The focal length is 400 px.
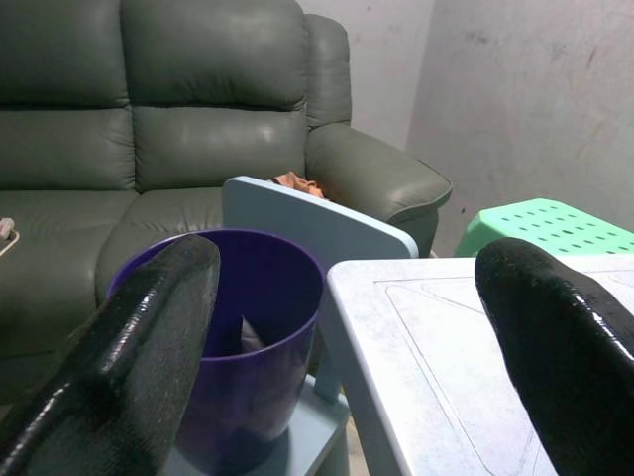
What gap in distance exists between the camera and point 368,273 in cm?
28.0

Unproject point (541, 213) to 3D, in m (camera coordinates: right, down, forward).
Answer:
(0.453, -0.036, 0.807)

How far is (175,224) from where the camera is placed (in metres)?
0.972

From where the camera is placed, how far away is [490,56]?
1.207 meters

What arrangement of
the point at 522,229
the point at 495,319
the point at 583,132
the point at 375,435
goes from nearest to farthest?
the point at 495,319 → the point at 375,435 → the point at 522,229 → the point at 583,132

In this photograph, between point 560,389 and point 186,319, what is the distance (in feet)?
0.229

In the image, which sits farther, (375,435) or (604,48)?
(604,48)

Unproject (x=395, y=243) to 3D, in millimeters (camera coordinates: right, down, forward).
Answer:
(117, 17, 589)

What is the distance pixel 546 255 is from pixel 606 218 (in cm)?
98.9

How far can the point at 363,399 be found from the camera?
207mm

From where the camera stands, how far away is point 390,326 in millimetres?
236

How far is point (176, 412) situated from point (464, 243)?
79.9cm

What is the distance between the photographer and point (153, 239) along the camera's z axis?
88.8 centimetres

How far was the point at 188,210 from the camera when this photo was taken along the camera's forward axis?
1.027m

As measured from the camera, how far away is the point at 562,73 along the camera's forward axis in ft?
3.196

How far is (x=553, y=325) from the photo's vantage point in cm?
7.1

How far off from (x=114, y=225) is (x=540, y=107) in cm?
109.6

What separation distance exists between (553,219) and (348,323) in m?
0.719

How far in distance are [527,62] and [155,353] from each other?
1260mm

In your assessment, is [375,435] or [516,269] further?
[375,435]

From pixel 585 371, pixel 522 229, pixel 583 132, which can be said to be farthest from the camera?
pixel 583 132

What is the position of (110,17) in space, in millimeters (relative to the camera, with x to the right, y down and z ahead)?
(-567, -592, 1119)

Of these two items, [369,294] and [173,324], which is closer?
[173,324]
